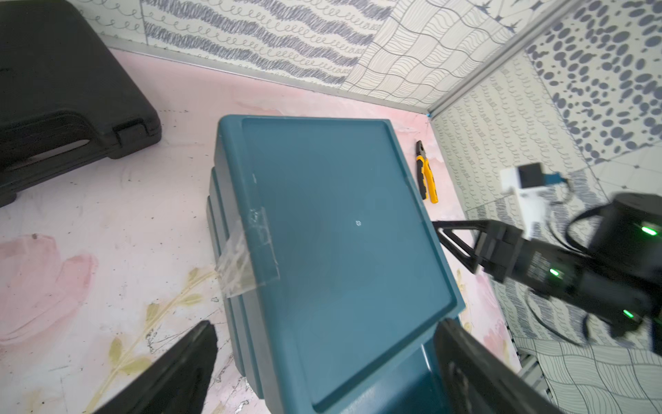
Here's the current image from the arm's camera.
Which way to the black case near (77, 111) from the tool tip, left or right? Left.
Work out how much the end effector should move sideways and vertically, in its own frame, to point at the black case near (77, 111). 0.286 meters left, 0.055 meters up.
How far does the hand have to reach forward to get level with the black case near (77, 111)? 0.218 meters.
